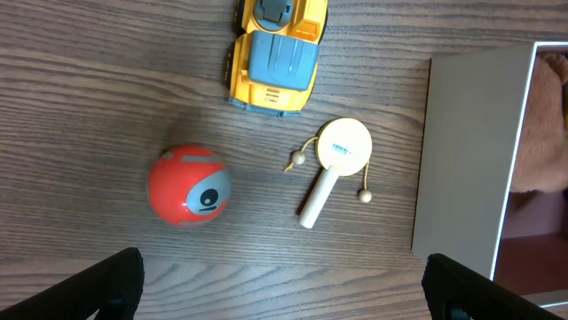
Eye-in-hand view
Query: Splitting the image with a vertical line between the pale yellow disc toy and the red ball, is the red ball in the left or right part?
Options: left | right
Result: left
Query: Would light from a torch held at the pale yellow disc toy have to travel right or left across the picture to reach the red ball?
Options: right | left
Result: left
